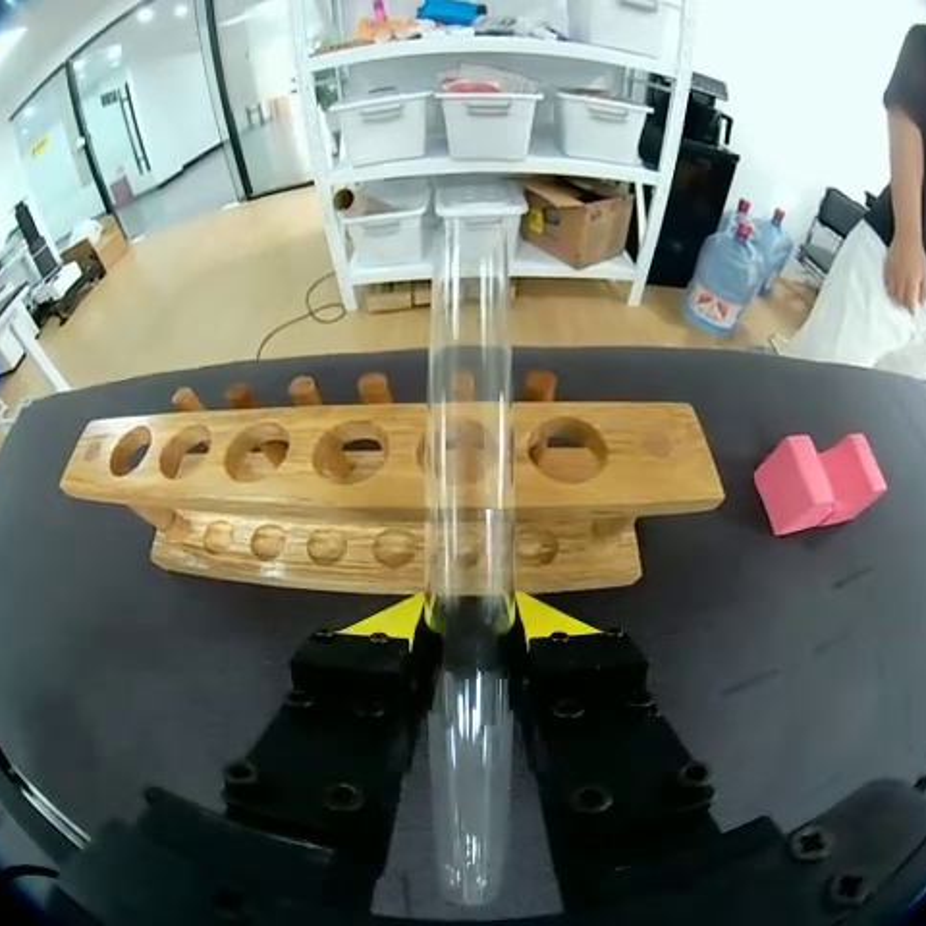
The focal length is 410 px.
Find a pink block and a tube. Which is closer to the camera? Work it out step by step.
Pink block: at (791, 483), depth ≈ 16.6 cm
Tube: at (471, 519), depth ≈ 9.1 cm
Comparison: 9.1 < 16.6
Answer: tube
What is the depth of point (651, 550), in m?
0.18
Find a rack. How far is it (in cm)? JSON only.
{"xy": [342, 174], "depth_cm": 100.9}
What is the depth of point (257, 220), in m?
2.13
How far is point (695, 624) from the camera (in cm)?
15.7
